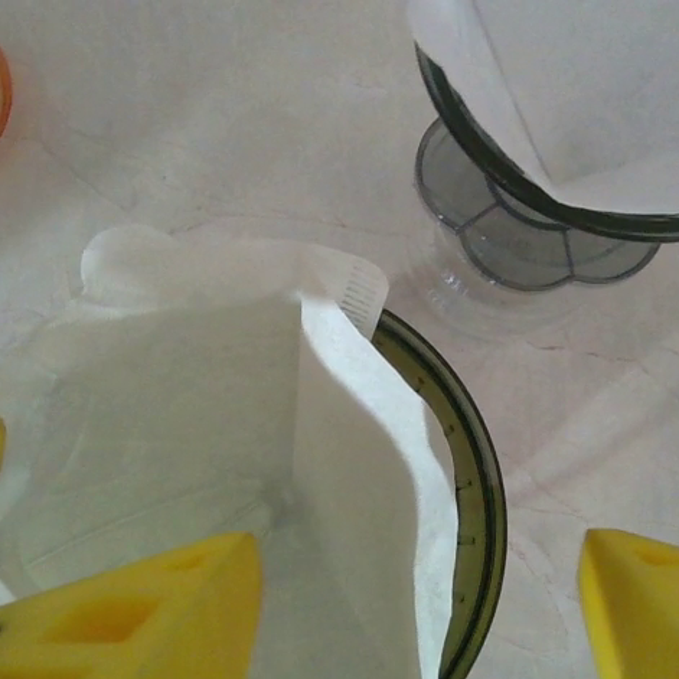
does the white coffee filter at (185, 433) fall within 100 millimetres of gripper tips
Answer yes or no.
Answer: Yes.
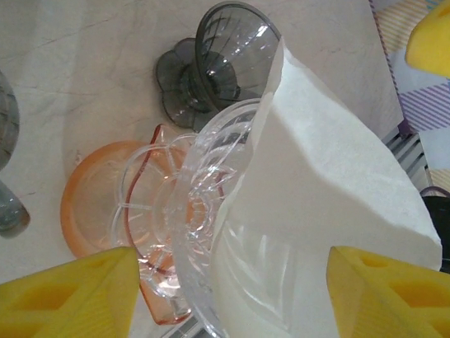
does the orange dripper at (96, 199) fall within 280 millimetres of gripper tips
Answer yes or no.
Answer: Yes.
